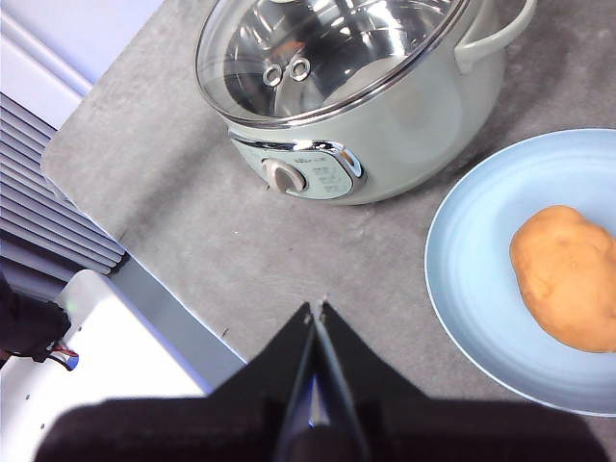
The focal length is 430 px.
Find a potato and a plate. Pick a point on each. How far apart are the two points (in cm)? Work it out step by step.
Potato: pixel (568, 274), depth ≈ 25.6 cm
Plate: pixel (472, 279), depth ≈ 33.0 cm
Gap across the image ≈ 3.2 cm
Depth gap = 33.0 - 25.6 = 7.4 cm
Distance = √(gap across the image² + depth gap²) = √(3.2² + 7.4²) = 8.1 cm
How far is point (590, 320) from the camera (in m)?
0.249
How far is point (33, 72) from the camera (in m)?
1.264
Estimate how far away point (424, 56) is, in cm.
27.8
